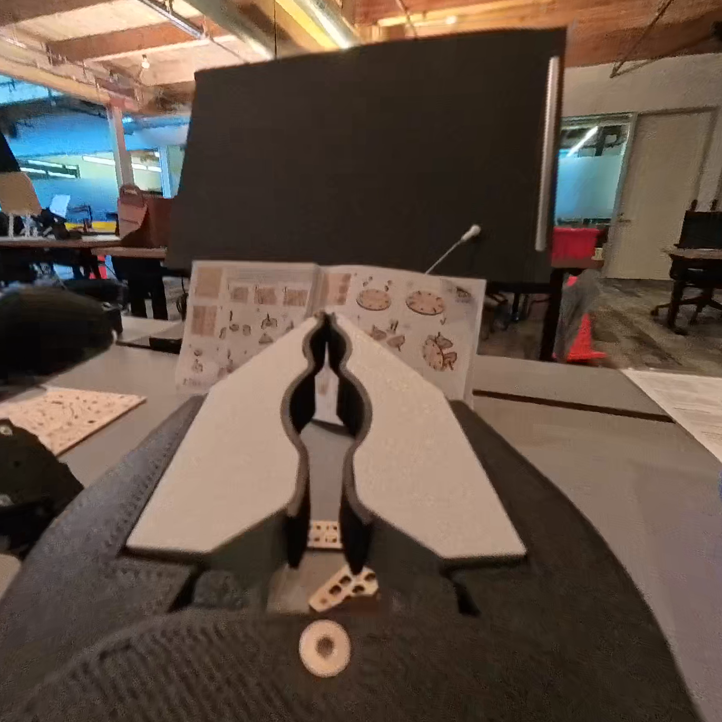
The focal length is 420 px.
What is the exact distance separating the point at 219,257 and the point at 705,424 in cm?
57.6

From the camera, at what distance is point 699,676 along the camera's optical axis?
0.717 ft

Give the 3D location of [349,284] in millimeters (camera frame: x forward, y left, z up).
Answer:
(456, 15, 83)

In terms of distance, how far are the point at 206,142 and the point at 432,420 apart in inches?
23.26

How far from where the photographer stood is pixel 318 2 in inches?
139.60

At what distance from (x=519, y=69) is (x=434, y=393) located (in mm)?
523

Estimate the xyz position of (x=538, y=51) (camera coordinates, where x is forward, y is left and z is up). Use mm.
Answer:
(476, -190, 338)

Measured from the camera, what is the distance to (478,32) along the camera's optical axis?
0.48 meters

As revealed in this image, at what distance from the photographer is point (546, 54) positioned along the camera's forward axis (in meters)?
0.47

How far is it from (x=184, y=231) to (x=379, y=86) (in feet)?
0.98

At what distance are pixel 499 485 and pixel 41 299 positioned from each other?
6.57 inches

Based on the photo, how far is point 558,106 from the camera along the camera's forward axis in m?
0.47

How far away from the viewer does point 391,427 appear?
88 millimetres

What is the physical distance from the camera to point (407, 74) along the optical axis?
493 millimetres

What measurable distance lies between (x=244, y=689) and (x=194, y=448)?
0.04 metres

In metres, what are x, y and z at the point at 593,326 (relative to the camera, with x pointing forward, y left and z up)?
(3.957, -2.028, 0.314)

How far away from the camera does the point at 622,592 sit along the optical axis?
0.06 metres

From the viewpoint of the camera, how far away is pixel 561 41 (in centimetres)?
47.5

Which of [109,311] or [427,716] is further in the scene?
[109,311]
